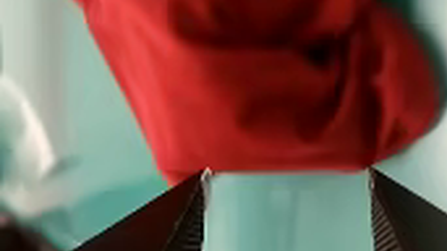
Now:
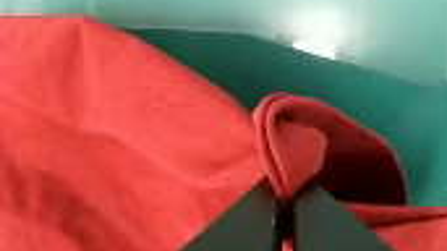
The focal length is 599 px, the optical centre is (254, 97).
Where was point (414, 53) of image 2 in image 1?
out of view
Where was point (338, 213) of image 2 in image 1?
on the gripper
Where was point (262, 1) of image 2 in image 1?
out of view
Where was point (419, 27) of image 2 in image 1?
out of view
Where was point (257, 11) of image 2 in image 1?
out of view
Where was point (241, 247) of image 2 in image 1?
on the gripper
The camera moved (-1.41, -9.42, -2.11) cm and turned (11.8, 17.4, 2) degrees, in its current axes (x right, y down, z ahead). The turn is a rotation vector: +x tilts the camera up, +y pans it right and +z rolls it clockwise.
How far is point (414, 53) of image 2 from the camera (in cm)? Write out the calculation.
Match in image 1: out of view, so can't triangulate
Depth: about 27.1 cm
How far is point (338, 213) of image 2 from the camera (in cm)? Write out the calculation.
Match in image 1: it moves with the camera, so can't triangulate
Depth: about 13.4 cm
